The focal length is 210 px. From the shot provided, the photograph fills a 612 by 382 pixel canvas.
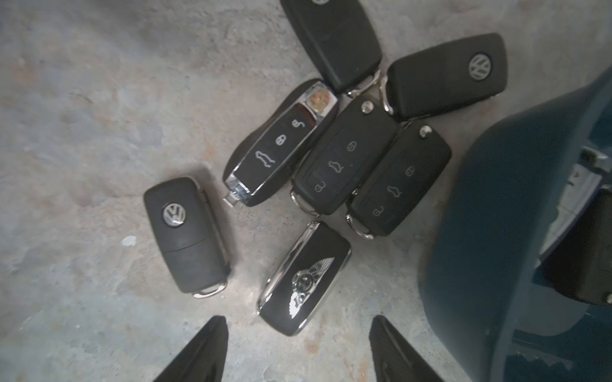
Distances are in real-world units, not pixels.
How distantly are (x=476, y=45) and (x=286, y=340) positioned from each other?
0.205m

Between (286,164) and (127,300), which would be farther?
(127,300)

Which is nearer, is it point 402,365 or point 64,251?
point 402,365

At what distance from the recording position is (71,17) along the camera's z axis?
13.2 centimetres

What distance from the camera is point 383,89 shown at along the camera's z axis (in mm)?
124

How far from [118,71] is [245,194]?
0.364ft

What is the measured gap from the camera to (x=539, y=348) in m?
0.149

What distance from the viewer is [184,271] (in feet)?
0.422

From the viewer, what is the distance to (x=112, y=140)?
0.453 feet

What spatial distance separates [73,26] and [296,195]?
0.170 m

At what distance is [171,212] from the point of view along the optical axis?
124 millimetres

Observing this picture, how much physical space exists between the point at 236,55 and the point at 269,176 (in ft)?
0.252

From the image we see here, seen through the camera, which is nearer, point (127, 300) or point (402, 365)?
point (402, 365)

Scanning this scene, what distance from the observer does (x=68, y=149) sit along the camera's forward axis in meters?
0.138

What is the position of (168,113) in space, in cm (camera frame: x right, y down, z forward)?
(-8.3, -5.1, 13.7)

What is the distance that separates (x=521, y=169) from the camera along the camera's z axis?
8.6 centimetres

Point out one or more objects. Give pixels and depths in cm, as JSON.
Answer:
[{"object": "storage box", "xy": [497, 232], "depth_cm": 8.9}, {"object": "winged-badge car key", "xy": [305, 281], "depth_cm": 12.8}]

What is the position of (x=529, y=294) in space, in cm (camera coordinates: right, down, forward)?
(15.8, 6.1, 14.6)
